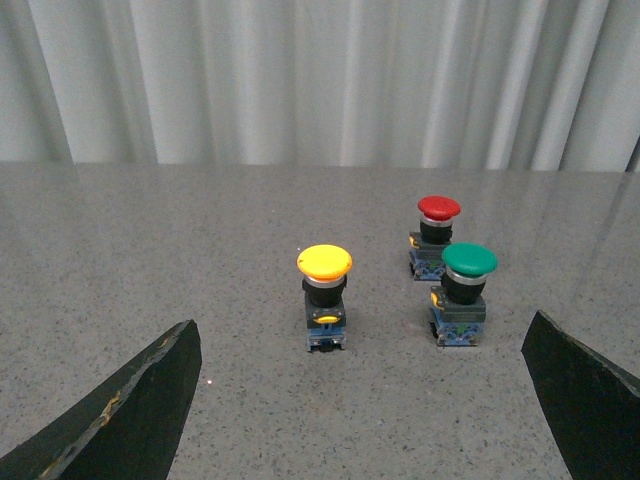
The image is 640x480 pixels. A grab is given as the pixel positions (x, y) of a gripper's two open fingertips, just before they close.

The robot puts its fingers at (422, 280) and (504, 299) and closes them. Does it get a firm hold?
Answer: Yes

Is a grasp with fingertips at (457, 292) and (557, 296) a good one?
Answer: No

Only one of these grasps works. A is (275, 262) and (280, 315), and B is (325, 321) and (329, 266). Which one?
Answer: B

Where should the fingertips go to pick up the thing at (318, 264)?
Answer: [[283, 291], [364, 293]]

